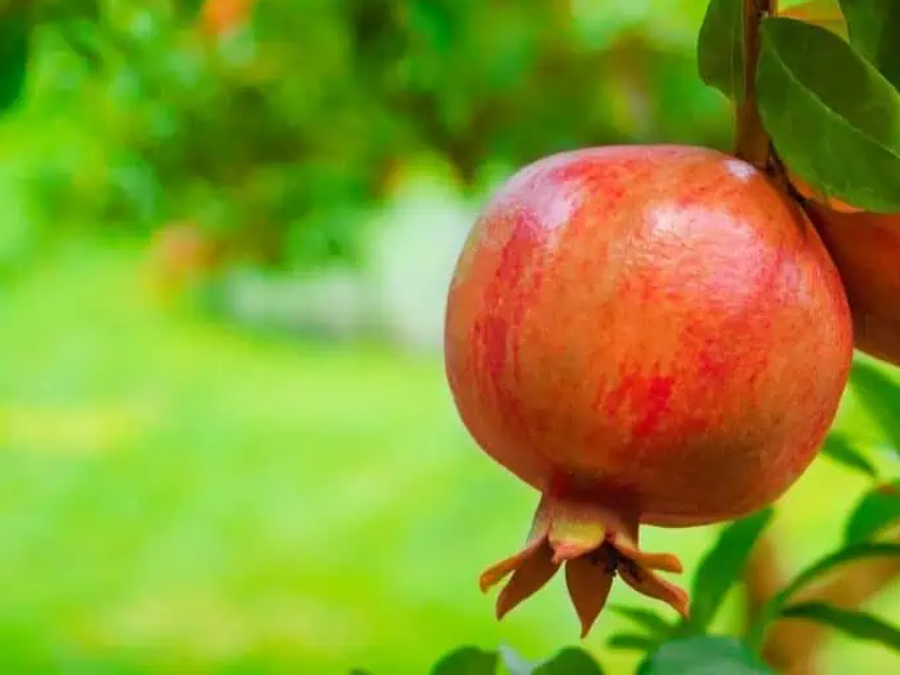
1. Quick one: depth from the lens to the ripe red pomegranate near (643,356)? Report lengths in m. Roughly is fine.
0.41m
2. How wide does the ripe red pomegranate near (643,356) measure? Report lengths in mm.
83mm
